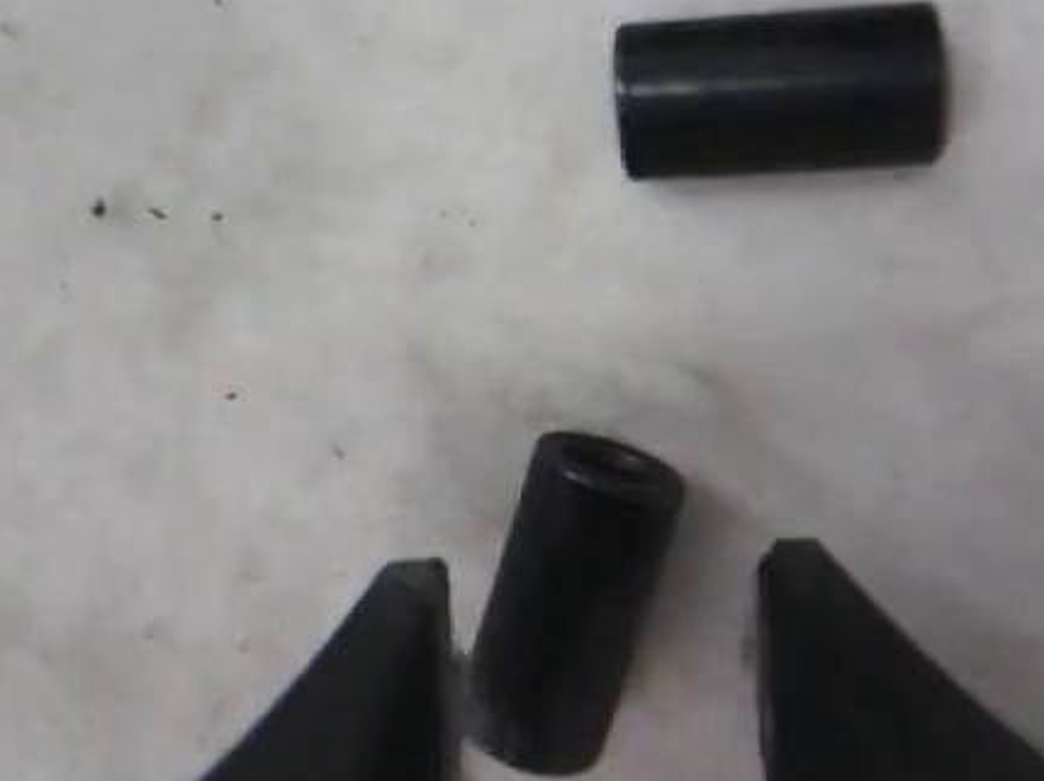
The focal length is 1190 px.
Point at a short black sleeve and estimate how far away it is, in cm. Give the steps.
Pixel: (560, 648)
Opposite edges: (519, 770), (619, 444)
Apparent span = sqrt((619 - 519)^2 + (770 - 444)^2) = 341 px
Real span: about 3.6 cm
Depth = focal length * real span / apparent span = 1190 * 3.6 / 341 = 12.6 cm
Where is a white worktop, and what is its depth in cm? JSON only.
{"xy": [98, 35], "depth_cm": 13.5}
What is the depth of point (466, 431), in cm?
13.8
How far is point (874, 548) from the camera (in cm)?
13.7
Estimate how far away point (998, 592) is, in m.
0.138
